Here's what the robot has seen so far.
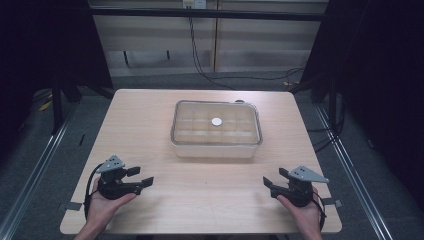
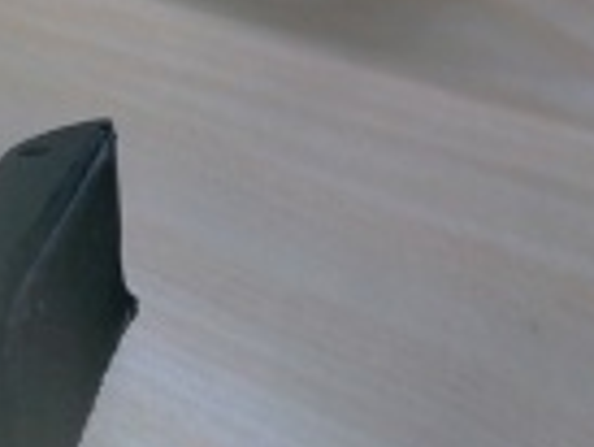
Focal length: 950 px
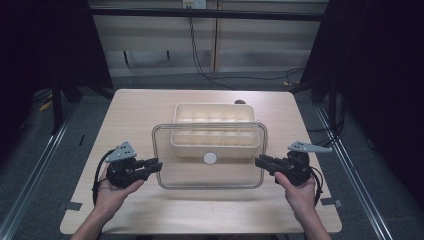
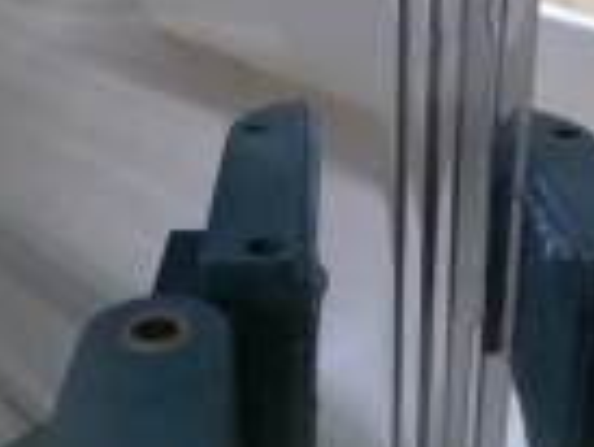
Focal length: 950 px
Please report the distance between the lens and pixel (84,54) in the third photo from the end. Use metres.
0.203

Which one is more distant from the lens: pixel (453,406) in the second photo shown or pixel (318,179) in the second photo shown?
pixel (318,179) in the second photo shown

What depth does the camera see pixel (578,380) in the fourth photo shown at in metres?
0.079

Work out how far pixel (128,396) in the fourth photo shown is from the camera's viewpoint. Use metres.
0.065

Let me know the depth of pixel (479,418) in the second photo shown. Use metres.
0.147

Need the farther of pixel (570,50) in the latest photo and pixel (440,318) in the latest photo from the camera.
pixel (570,50) in the latest photo

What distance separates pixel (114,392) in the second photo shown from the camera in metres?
0.154

